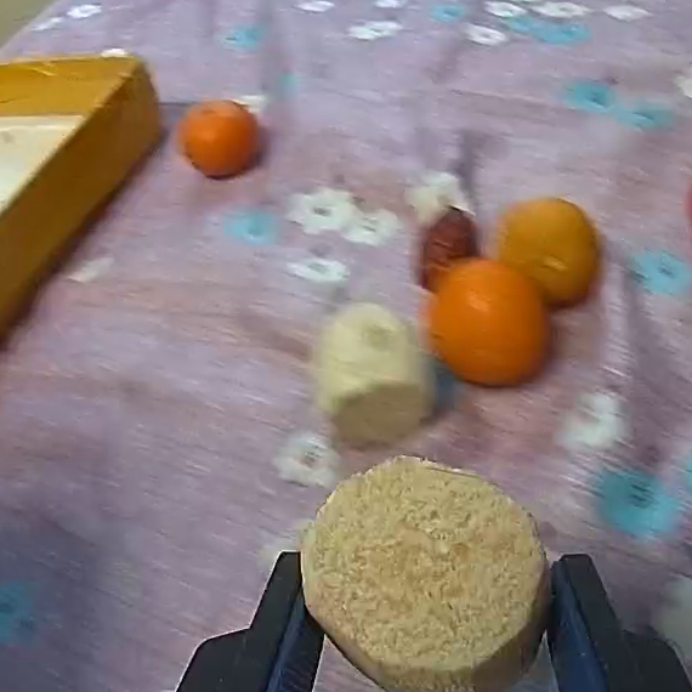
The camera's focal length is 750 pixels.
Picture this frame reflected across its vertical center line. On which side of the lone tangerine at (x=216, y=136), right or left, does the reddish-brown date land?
left

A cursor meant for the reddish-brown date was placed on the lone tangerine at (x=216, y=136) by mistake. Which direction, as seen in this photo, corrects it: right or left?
right

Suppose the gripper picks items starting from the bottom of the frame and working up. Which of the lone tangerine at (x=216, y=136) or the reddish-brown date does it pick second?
the lone tangerine

